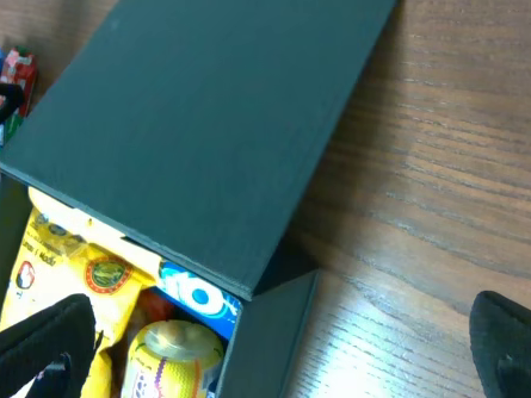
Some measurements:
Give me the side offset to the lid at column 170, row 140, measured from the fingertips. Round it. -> Best guess: 6 centimetres to the left.
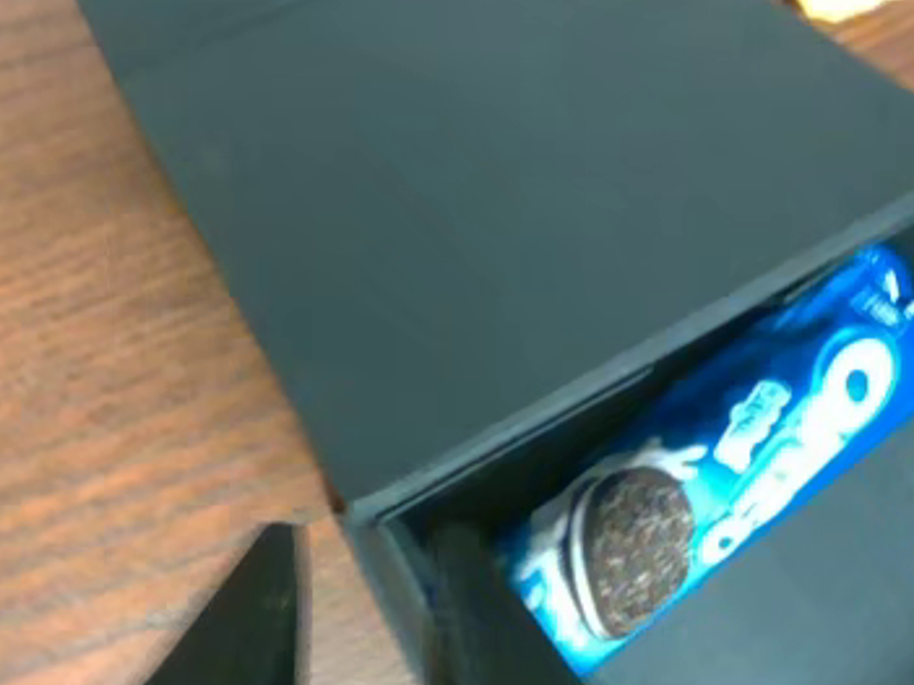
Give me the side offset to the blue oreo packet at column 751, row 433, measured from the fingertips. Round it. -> Best guess: 11 centimetres to the right.
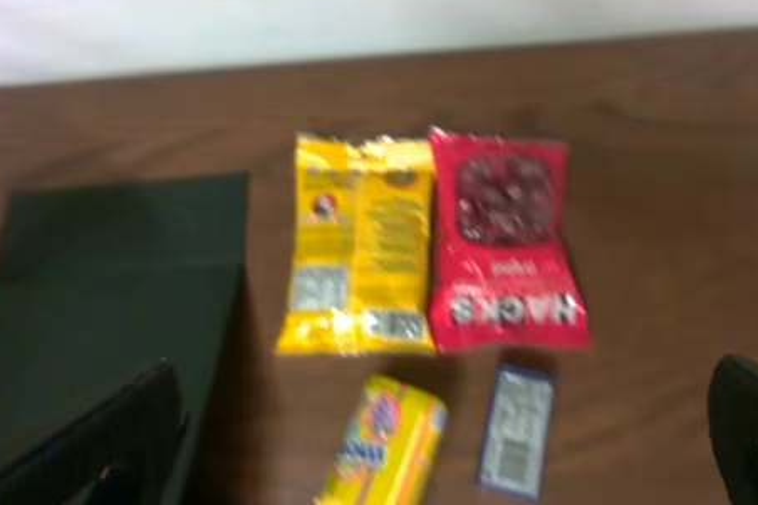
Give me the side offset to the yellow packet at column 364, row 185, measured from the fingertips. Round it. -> Best guess: 6 centimetres to the left.
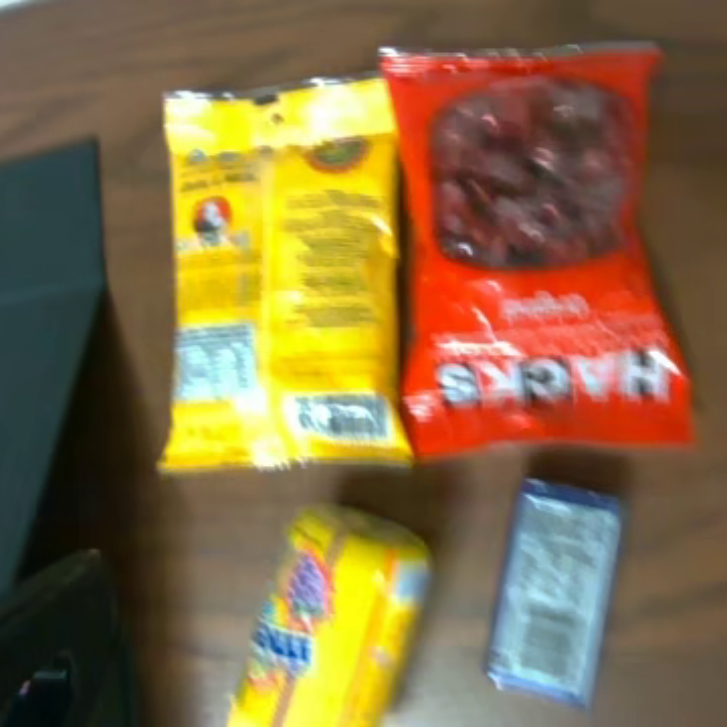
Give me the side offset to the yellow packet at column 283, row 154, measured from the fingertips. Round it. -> Best guess: 6 centimetres to the left.
